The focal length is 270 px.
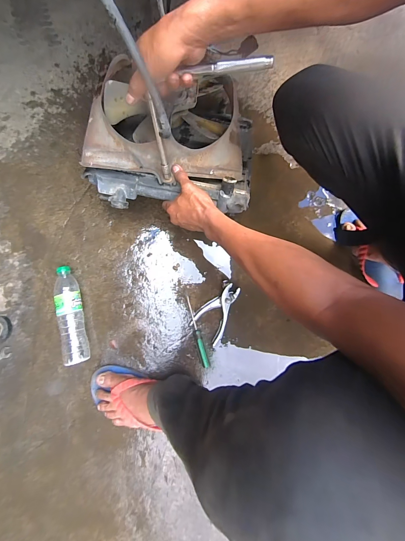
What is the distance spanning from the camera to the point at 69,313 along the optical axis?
23.59 inches

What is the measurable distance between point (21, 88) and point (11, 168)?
0.261 meters

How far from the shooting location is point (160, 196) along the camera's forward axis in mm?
526

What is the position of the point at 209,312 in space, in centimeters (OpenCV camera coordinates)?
(0.9, 8.9, 67.3)

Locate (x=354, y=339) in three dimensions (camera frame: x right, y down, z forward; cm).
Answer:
(13.1, 5.6, 26.9)

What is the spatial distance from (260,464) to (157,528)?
0.599 m

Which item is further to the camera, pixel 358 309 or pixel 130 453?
pixel 130 453

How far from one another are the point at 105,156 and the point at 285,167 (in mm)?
481

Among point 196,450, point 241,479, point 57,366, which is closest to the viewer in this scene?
point 241,479

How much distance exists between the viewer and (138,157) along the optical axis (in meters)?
0.486

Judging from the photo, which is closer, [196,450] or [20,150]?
[196,450]

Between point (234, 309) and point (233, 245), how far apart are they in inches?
11.45

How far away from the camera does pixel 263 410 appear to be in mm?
226

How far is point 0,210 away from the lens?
64.0cm

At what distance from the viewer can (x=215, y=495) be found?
8.59 inches

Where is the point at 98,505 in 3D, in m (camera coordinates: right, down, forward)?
(-0.223, 0.472, 0.615)

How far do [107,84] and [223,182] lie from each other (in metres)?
0.315

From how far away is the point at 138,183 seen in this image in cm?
50.7

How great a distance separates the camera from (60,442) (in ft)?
2.023

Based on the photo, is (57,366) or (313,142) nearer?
(313,142)

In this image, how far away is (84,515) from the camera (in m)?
0.617

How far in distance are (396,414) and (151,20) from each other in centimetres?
107.3

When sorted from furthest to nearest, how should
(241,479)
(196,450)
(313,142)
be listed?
(313,142) > (196,450) > (241,479)
